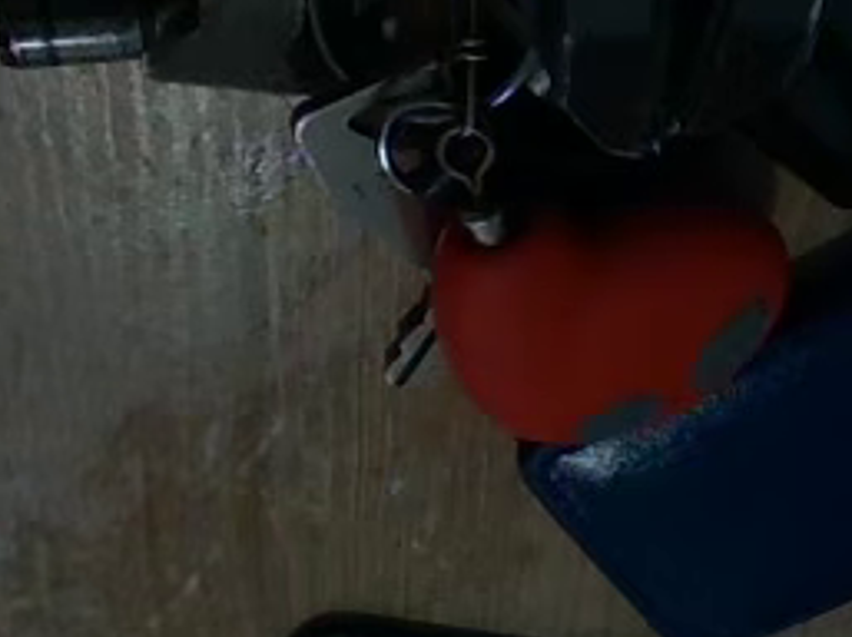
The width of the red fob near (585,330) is 0.04 metres.
